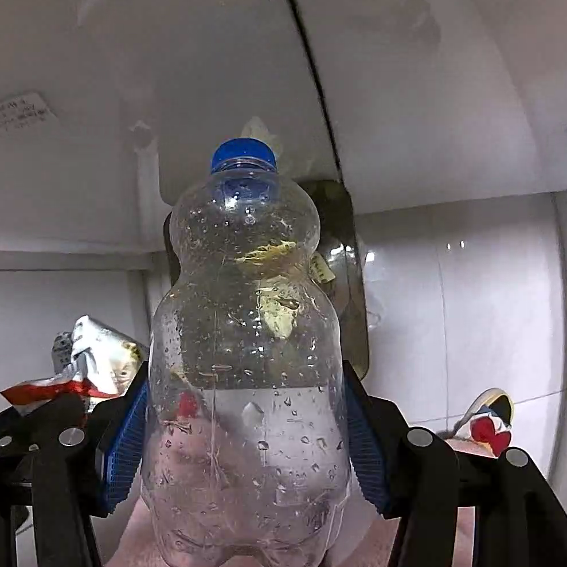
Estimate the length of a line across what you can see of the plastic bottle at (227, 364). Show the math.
Real size ≈ 5.4 cm
Opposite edges: (151, 362), (342, 369)
Size in pixels = √((342 − 151)² + (369 − 362)²) = 191 px
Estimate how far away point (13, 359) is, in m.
0.421
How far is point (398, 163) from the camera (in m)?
0.295
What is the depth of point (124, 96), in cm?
13.8
